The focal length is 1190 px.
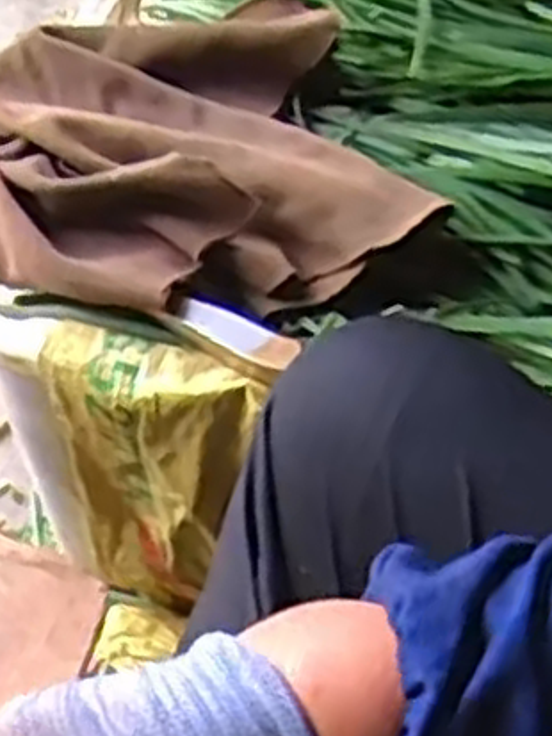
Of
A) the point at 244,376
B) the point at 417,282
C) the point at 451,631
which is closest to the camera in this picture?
the point at 451,631

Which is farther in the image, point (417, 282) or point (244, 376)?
point (417, 282)

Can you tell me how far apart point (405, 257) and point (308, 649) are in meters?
0.376

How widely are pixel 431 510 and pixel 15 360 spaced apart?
0.280m

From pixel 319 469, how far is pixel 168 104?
336 mm

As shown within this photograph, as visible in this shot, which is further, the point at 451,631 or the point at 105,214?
the point at 105,214

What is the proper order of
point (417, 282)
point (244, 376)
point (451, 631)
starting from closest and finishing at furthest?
point (451, 631) < point (244, 376) < point (417, 282)

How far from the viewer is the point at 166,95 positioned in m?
0.773

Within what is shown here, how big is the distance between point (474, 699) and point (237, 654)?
73mm

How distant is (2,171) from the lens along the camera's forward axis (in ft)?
2.280

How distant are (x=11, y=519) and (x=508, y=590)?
2.334ft

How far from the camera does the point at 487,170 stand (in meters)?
0.764

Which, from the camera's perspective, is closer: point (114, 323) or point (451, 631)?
point (451, 631)

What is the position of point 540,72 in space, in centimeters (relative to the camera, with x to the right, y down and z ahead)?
(17.8, -20.2, 82.8)

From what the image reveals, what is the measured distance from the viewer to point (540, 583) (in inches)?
15.70

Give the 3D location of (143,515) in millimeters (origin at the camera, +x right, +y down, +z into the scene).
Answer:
(-86, 95, 769)

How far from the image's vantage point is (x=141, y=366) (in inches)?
25.90

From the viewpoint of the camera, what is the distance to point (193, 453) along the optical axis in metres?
0.667

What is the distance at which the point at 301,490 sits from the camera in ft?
1.769

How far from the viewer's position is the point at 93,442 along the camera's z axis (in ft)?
2.315

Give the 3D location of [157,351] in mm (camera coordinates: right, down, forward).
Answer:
(-67, -9, 665)

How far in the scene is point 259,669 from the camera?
383 millimetres

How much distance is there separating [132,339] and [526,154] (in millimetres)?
285
